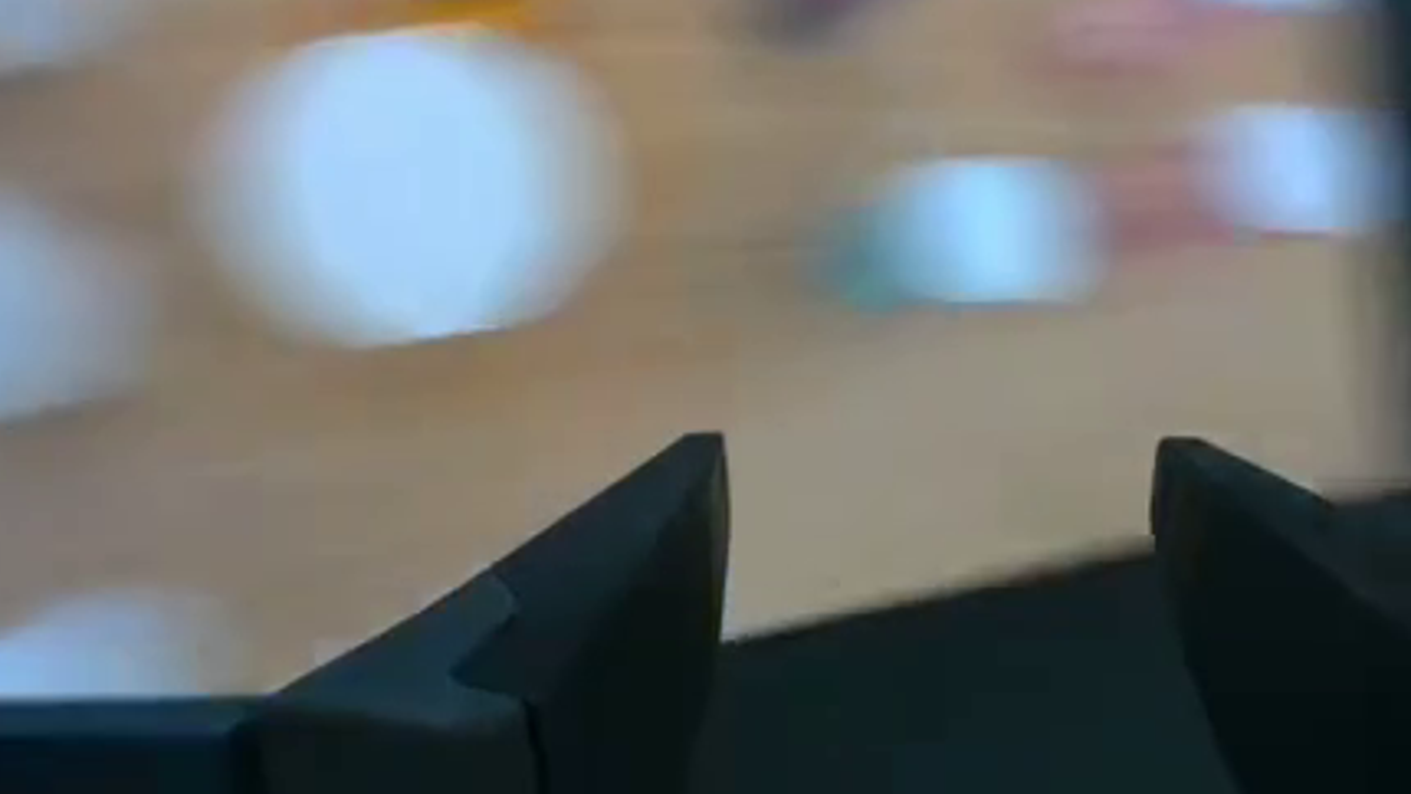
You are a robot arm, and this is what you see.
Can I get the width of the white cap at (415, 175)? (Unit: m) 0.043
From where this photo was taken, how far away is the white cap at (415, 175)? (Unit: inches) 5.9
